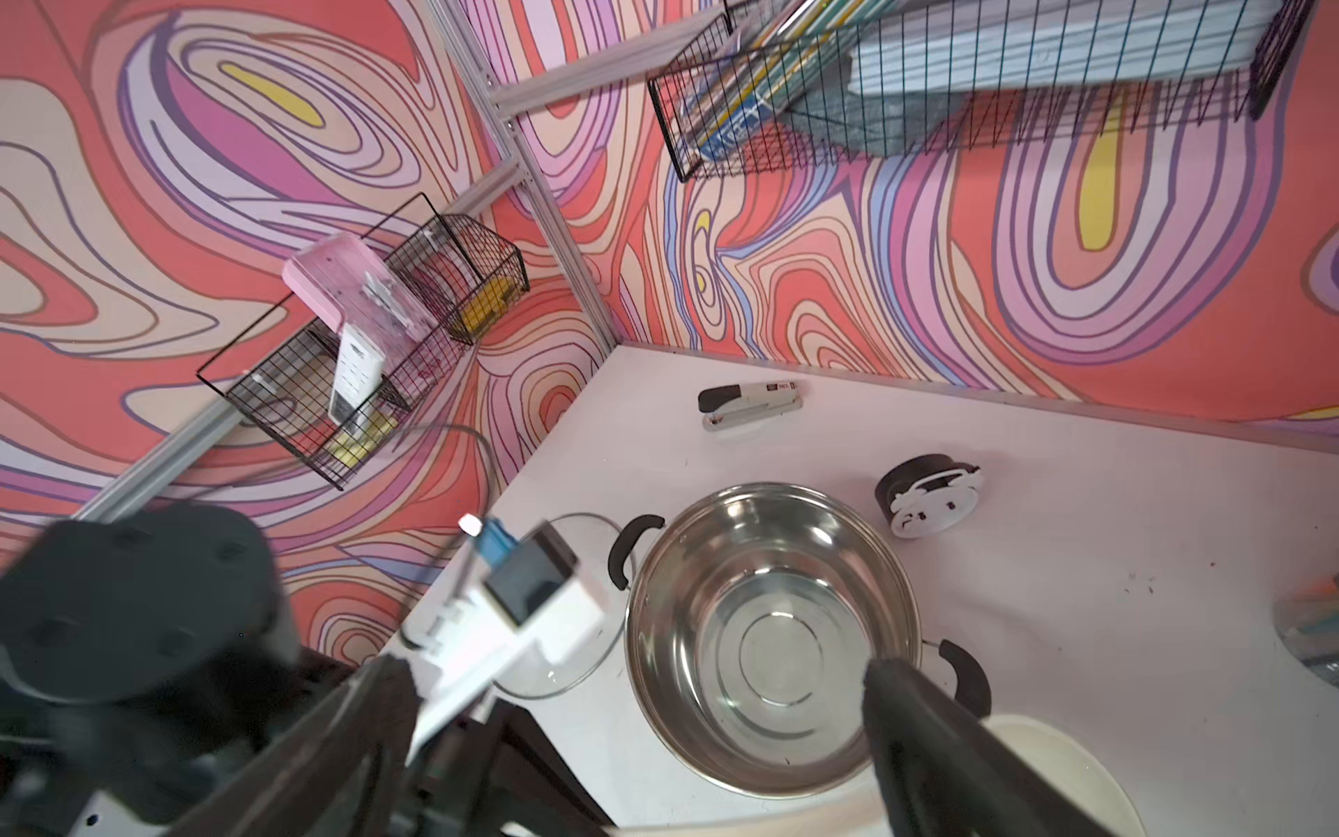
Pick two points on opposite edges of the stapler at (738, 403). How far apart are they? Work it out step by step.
Real size ≈ 14.6 cm
Edges: (701, 412), (798, 389)
Size in pixels = √((798 − 701)² + (412 − 389)²) = 100 px
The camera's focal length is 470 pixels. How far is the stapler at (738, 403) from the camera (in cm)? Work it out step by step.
Depth = focal length × real size / size in pixels = 470 × 14.6 / 100 = 68.6 cm
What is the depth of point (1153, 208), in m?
0.427
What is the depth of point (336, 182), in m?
0.616
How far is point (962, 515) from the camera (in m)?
0.506
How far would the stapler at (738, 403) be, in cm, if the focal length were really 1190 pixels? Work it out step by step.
Depth = focal length × real size / size in pixels = 1190 × 14.6 / 100 = 173.7 cm
